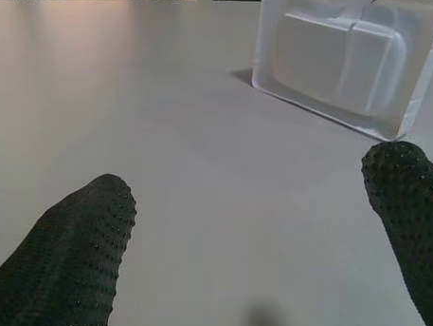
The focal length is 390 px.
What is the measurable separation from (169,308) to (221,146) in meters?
0.134

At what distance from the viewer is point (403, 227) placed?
81 mm

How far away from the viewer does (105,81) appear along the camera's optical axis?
0.359m

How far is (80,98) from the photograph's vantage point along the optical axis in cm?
32.4

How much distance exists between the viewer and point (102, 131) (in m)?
0.278

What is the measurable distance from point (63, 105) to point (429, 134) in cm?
29.4

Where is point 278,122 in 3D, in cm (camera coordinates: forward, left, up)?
(30.2, -4.8, 3.1)

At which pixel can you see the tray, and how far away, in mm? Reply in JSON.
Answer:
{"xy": [346, 52], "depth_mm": 278}

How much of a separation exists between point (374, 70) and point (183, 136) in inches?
5.66

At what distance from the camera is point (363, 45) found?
0.268m

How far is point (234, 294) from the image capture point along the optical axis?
0.164 m

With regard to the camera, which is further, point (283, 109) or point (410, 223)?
point (283, 109)

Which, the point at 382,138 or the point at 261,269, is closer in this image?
the point at 261,269

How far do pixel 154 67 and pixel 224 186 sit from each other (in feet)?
0.702

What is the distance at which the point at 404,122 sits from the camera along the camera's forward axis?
27.2cm

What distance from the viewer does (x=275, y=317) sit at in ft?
0.510

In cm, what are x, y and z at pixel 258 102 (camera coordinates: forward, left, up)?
(33.3, -3.7, 5.3)

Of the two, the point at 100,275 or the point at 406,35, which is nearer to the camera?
the point at 100,275
